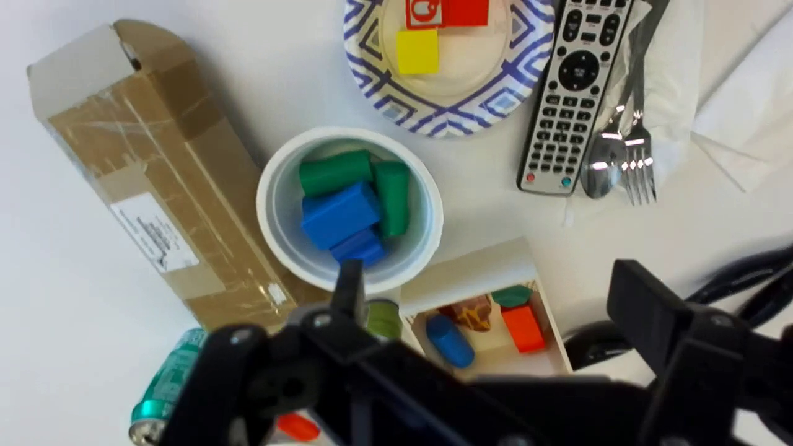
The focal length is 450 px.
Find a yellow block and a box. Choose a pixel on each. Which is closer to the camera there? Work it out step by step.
Yellow block: pixel (418, 52), depth ≈ 34.3 cm
Box: pixel (473, 273), depth ≈ 41.1 cm
Depths: 34.3 < 41.1
Closer to the camera: yellow block
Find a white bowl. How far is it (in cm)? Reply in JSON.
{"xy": [427, 248], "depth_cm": 36.7}
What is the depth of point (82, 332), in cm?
54.1
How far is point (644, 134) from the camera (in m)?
0.385
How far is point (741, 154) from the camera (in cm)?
38.8
